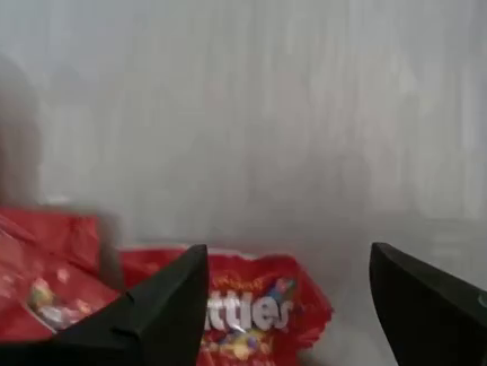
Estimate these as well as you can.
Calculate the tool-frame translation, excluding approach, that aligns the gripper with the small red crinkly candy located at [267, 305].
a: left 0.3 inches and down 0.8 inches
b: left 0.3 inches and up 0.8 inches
a
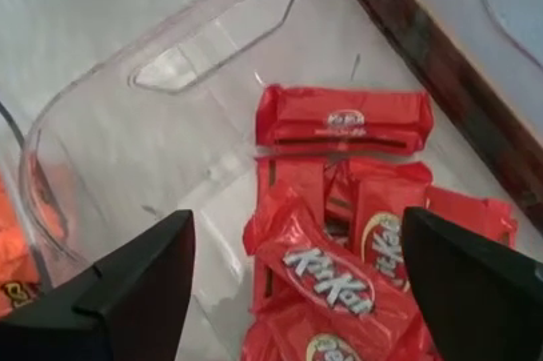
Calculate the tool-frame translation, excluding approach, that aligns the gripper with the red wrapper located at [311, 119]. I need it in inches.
Right 0.5 inches and up 0.0 inches.
